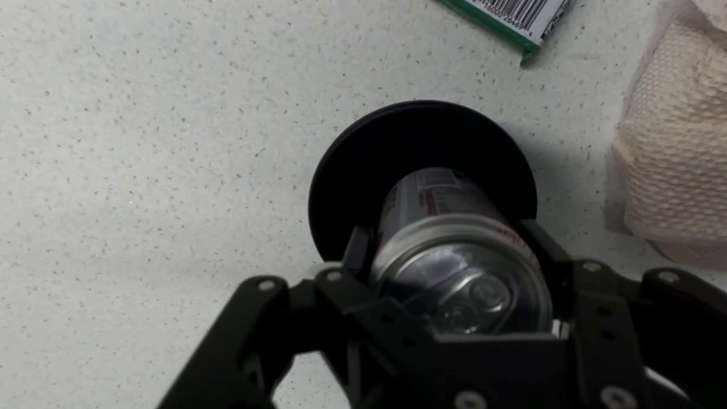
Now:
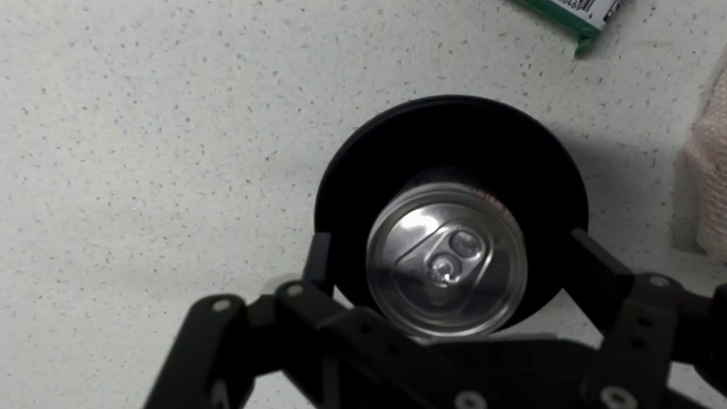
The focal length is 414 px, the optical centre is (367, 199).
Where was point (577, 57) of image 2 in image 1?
[522, 67]
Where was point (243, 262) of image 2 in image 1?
[233, 250]
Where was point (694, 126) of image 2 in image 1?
[619, 125]
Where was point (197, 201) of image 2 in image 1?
[191, 194]
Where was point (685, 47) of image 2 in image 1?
[609, 60]
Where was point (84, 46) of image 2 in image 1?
[87, 52]
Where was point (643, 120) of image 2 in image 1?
[578, 120]
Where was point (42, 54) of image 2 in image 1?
[47, 60]
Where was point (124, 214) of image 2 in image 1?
[120, 207]
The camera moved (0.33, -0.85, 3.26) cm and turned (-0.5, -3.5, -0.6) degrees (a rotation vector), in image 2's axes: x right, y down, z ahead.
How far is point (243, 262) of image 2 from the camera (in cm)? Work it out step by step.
Match in image 1: (233, 250)
Lens distortion: small
With the camera's turn undone = (233, 250) rotated by (0.5, 3.5, 0.6) degrees = (260, 244)
Disparity in y = 244 − 262 = -18 px
Pixels from centre = 244 − 199 = 45 px
Depth = (focal length × move down − pixels from centre × move ahead) ÷ disparity = (414 × (-0.85) − 45 × 3.26) ÷ (-18) = (-351.9 − 146.7) ÷ (-18) = -498.6 ÷ (-18) = 27.7 cm
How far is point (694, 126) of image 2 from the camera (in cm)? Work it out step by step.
Match in image 1: (619, 125)
Lens distortion: small
With the camera's turn undone = (619, 125) rotated by (0.5, 3.5, 0.6) degrees = (656, 121)
Disparity in x = 656 − 694 = -38 px
Pixels from centre = 656 − 367 = 289 px
Depth = (focal length × move right − pixels from centre × move ahead) ÷ disparity = (414 × 0.33 − 289 × 3.26) ÷ (-38) = (136.62 − 942.14) ÷ (-38) = -805.52 ÷ (-38) = 21.2 cm
